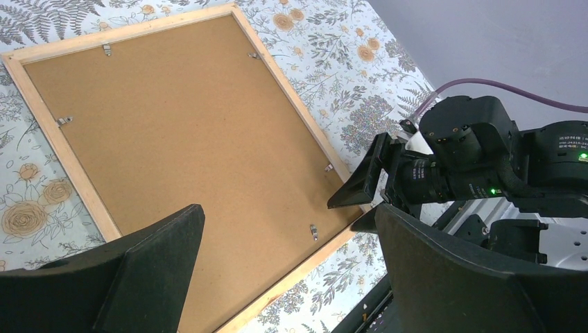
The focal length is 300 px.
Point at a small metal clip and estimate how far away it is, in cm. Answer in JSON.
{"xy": [313, 227], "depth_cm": 44.4}
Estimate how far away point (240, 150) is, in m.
0.445
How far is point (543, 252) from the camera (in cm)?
39.1
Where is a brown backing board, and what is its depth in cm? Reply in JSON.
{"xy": [186, 133], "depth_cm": 42.5}
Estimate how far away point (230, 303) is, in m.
0.371
